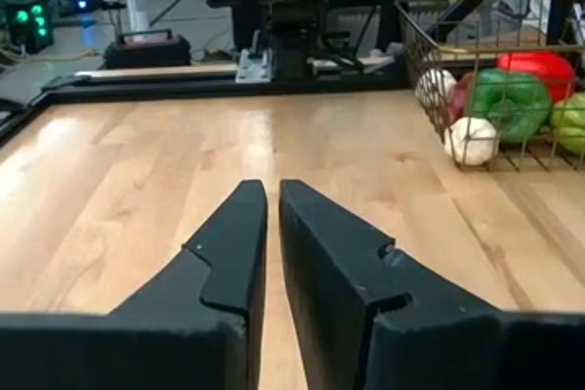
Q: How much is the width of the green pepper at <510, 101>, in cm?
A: 7.3
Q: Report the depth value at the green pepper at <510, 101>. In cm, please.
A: 51.4
